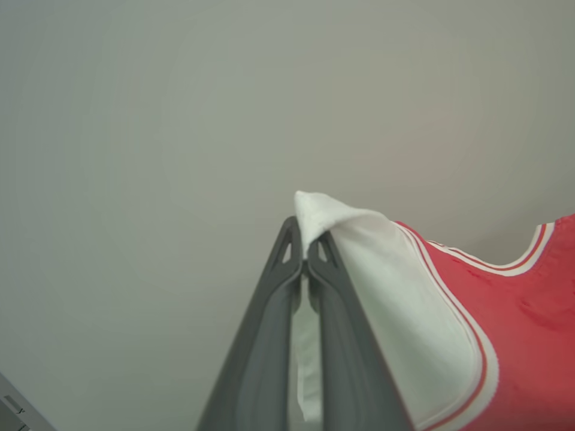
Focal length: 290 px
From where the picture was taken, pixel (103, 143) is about 0.296 m away.
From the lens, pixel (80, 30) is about 0.255 m away.
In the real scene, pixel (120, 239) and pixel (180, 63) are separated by 0.204 m, point to point.
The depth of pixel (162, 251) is 0.352 m.
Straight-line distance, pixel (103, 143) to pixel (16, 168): 0.092 m.
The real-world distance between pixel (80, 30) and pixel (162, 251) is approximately 0.235 m.
